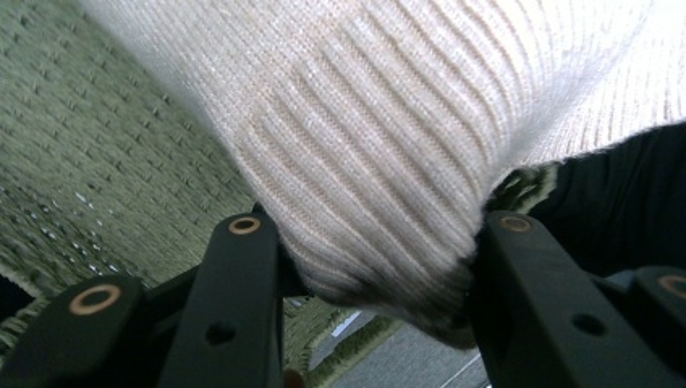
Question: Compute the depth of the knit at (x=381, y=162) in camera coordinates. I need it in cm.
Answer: about 7.2 centimetres

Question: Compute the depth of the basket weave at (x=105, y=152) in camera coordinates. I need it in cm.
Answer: about 26.0 centimetres

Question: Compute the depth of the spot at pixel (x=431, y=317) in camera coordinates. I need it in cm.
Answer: about 8.4 centimetres

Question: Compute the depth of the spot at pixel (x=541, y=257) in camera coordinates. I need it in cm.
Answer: about 6.9 centimetres

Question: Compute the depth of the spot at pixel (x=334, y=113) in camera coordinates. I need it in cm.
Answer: about 7.1 centimetres

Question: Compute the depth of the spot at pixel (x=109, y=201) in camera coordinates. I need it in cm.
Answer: about 26.9 centimetres

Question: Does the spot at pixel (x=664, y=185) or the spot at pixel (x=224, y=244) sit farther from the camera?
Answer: the spot at pixel (x=664, y=185)

